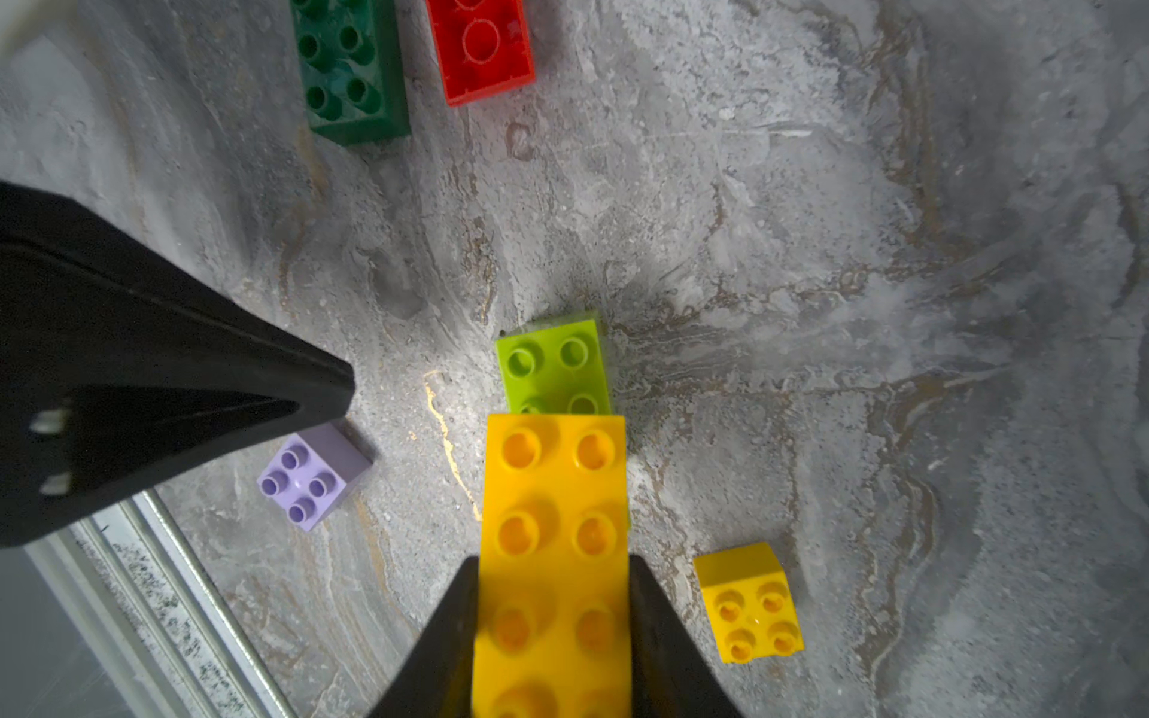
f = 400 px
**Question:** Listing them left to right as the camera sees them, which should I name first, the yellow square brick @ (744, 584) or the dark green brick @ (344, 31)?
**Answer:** the dark green brick

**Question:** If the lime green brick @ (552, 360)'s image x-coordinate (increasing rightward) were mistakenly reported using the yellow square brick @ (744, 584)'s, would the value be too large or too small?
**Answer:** too large

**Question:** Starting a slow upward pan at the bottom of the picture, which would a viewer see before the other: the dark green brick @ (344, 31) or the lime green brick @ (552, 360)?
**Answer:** the lime green brick

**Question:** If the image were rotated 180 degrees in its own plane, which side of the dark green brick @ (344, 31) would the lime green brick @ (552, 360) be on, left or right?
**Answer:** left

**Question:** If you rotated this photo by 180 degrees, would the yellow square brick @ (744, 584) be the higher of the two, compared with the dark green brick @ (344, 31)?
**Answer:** yes

